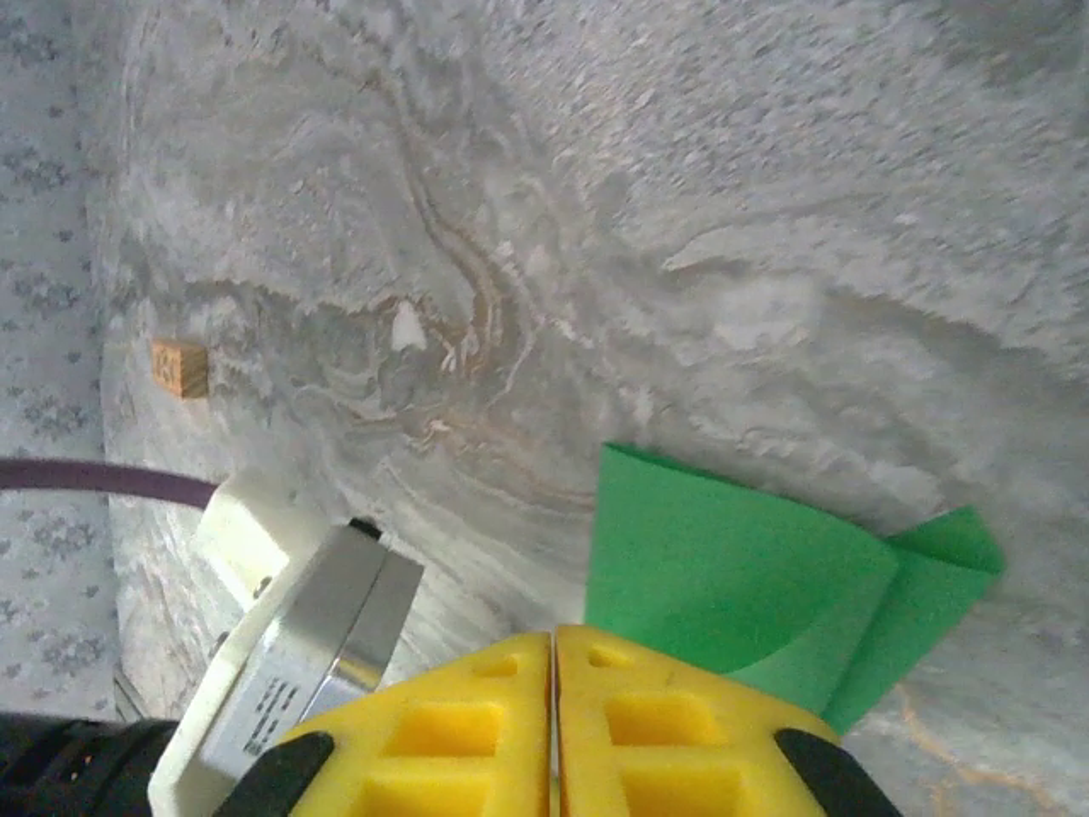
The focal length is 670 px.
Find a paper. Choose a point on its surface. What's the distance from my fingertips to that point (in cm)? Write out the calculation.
Where the fingertips would meet: pixel (554, 660), depth ≈ 9.3 cm
Paper: pixel (724, 579), depth ≈ 14.4 cm
Ahead = object depth − fingertip depth = 14.4 − 9.3 = 5.1 cm
Right of the fingertips ≈ 3.7 cm
Down from the fingertips ≈ 0.1 cm
Distance = √(ahead² + right² + down²) = √(5.1² + 3.7² + 0.1²) = 6.3 cm
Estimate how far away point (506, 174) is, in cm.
18.9
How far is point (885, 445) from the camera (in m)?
0.121
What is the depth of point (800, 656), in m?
0.131
